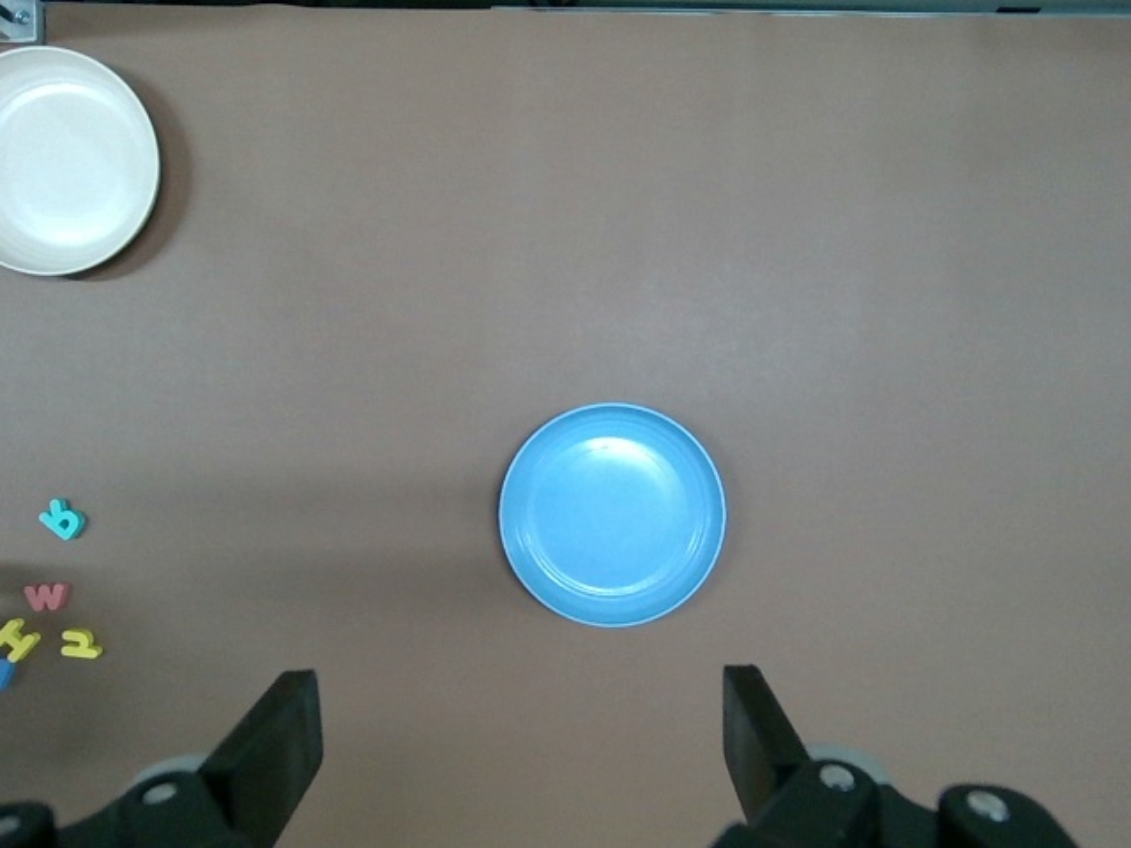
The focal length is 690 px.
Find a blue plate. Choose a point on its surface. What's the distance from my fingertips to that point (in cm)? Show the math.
Where the fingertips would meet: pixel (524, 675), depth ≈ 16.4 cm
Blue plate: pixel (610, 514), depth ≈ 61.4 cm
Ahead = object depth - fingertip depth = 61.4 - 16.4 = 45.0 cm
Right of the fingertips ≈ 4.8 cm
Down from the fingertips ≈ 1.9 cm
Distance = √(ahead² + right² + down²) = √(45.0² + 4.8² + 1.9²) = 45.3 cm
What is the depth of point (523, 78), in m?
0.608
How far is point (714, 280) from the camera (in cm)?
61.2
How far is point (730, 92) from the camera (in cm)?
60.5
